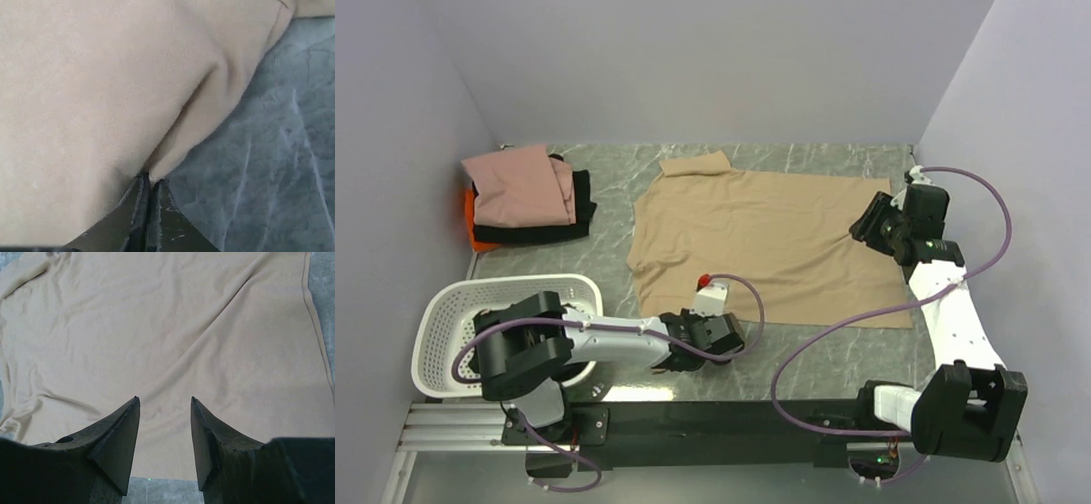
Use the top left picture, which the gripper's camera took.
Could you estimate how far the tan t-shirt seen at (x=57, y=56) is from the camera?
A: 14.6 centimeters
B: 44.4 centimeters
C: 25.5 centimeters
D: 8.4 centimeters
A
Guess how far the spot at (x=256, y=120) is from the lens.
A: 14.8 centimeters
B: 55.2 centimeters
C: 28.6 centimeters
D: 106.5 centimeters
A
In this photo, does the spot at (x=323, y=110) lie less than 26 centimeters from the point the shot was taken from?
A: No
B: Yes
B
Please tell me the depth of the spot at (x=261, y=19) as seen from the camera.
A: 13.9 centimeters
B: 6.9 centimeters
A
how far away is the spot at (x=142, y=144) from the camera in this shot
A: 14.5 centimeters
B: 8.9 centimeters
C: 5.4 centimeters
A
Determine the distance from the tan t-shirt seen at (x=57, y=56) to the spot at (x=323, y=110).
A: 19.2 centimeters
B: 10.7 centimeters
B
